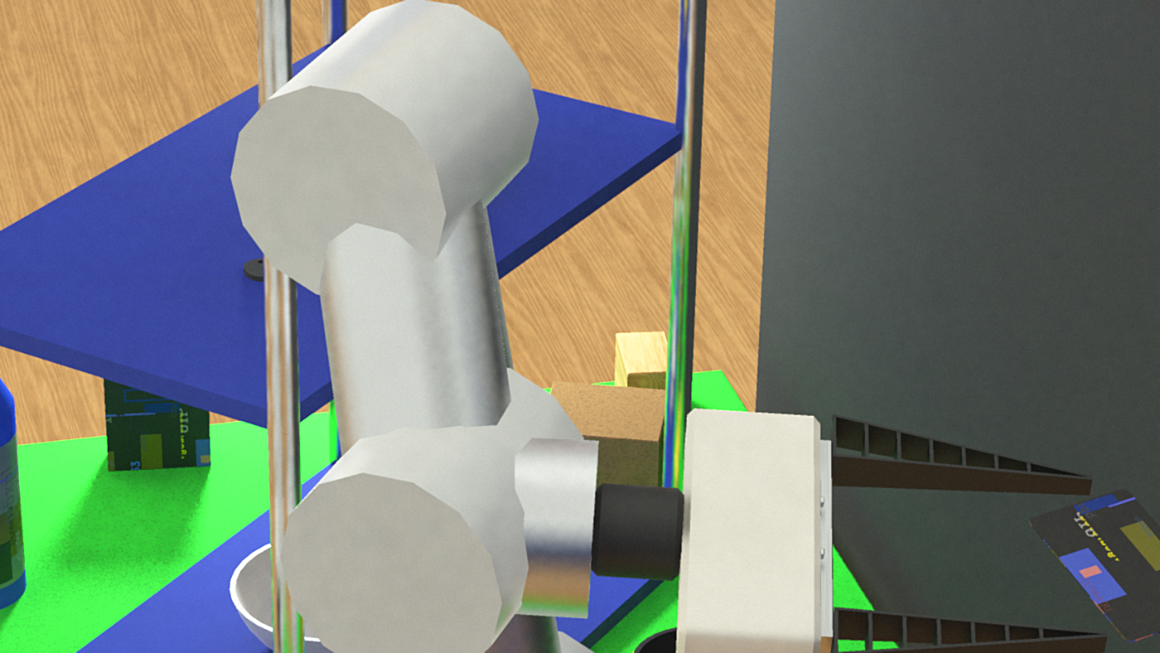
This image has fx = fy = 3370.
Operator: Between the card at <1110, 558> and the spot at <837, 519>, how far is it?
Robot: 0.81 metres
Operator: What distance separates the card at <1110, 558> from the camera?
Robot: 1.53 metres
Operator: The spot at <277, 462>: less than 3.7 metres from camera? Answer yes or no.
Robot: yes
